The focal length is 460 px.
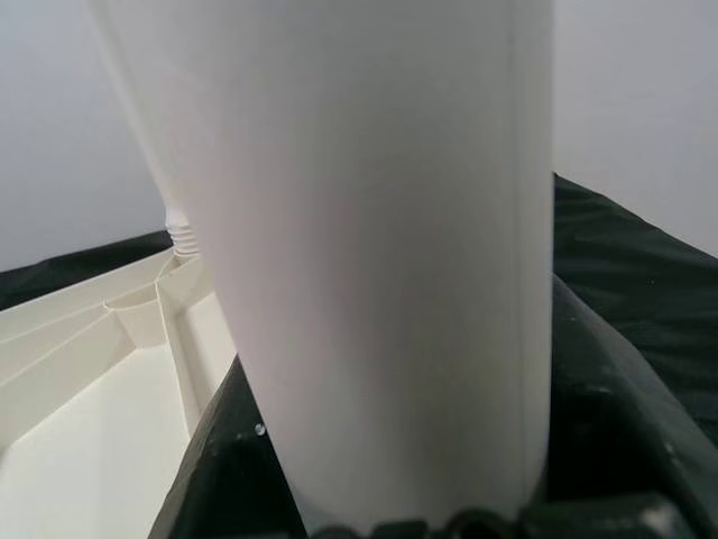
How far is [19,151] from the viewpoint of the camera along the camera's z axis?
435 mm

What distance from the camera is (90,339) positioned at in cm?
29.4

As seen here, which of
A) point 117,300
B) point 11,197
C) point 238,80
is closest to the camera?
point 238,80

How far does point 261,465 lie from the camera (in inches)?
2.41

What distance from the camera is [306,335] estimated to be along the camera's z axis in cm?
5.9

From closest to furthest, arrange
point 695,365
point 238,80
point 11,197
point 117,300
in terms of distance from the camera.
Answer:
point 238,80, point 695,365, point 117,300, point 11,197

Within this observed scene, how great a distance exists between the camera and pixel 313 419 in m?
0.06

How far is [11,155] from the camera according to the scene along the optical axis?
436mm

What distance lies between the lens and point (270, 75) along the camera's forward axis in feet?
0.16

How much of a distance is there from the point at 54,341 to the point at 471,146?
12.26 inches

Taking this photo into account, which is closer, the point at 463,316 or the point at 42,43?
the point at 463,316

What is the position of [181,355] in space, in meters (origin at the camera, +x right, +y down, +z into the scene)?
(-0.115, 0.058, 0.288)

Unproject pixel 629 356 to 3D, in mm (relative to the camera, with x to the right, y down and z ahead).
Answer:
(40, 14, 67)

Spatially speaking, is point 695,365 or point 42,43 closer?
point 695,365

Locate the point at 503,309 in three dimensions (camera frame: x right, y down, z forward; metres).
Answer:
(0.019, 0.006, 0.061)

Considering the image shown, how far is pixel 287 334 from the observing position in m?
0.06

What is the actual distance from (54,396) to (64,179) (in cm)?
26.2

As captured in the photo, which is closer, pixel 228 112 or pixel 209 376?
pixel 228 112

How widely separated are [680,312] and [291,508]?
26.2 cm

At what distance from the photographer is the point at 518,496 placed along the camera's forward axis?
63 mm

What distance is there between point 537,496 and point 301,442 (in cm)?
3.5

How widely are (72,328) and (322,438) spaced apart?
0.957 ft

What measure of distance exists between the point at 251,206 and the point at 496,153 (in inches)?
1.17
